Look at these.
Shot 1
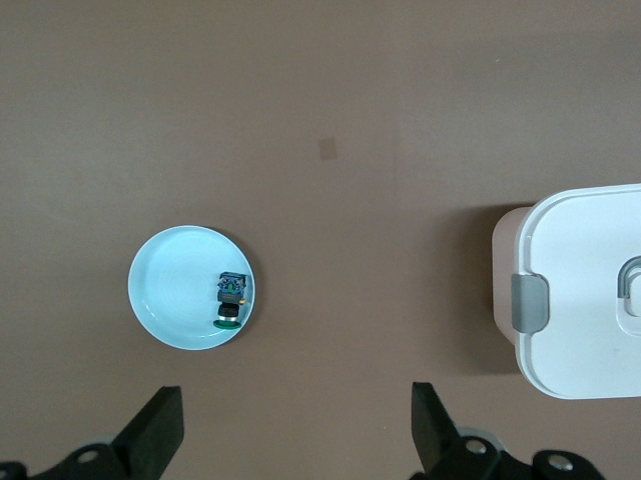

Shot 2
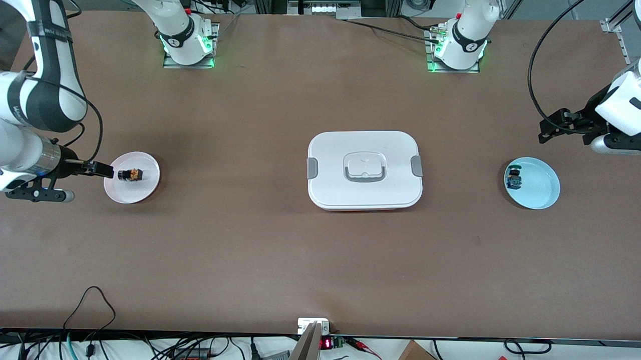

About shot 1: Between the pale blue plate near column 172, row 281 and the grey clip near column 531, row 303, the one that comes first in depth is the grey clip.
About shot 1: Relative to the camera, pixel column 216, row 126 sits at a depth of 549 mm.
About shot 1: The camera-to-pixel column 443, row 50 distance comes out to 532 mm.
